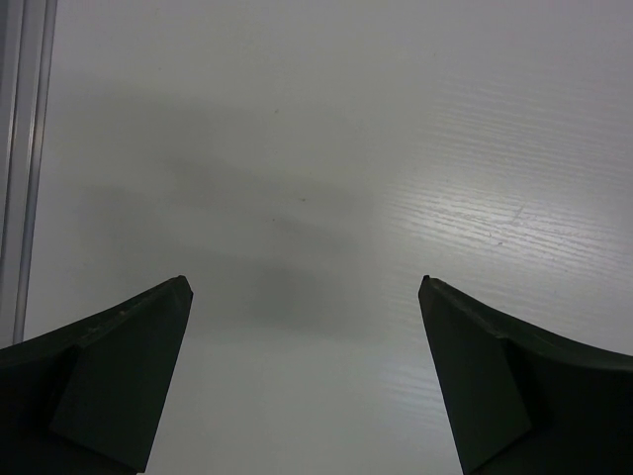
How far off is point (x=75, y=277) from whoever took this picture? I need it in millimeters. Around 239 millimeters.
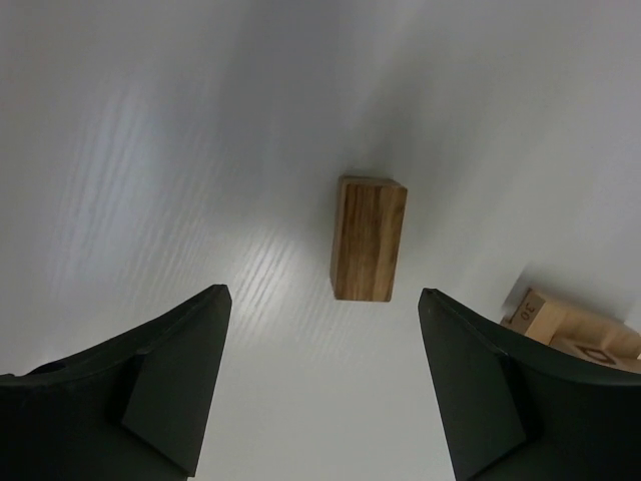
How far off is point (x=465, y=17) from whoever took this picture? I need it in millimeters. Around 189 millimeters.
